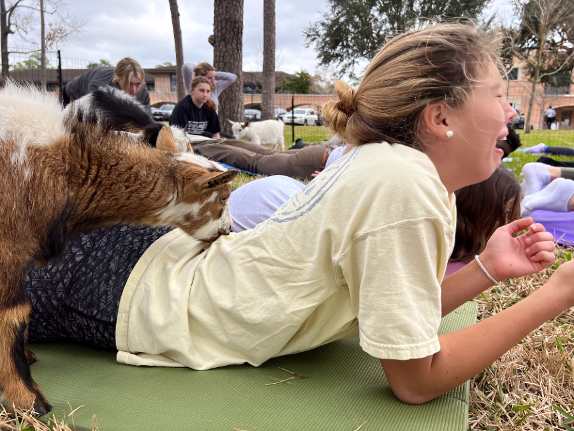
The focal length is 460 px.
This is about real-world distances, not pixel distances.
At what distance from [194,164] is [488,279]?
1654 millimetres

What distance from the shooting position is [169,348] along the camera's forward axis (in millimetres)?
1979

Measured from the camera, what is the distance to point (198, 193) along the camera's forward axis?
262 centimetres

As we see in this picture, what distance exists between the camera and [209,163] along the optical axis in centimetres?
281

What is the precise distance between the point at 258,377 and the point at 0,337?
1.05m

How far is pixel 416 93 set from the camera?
1738 millimetres

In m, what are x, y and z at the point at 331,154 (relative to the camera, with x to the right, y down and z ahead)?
(0.57, -0.78, 5.80)

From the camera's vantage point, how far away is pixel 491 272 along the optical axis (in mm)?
2123

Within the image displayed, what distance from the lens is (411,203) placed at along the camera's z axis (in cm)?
148

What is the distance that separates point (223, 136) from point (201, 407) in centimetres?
848

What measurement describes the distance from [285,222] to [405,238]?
544 millimetres

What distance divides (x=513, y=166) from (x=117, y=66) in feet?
22.7

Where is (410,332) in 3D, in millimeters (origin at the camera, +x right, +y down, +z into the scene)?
(403, 384, 1496)

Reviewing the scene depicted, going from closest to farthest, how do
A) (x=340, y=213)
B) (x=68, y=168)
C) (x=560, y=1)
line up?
(x=340, y=213)
(x=68, y=168)
(x=560, y=1)

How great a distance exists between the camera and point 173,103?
134 feet

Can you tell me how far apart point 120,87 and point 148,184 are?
18.3 feet

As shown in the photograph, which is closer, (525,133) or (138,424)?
(138,424)

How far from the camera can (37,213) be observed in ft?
6.06

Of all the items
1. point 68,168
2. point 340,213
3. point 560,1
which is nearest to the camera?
point 340,213

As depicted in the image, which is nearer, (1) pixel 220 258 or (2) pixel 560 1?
(1) pixel 220 258

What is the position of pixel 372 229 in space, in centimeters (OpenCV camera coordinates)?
(28, 5, 150)

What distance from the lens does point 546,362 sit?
2.34m
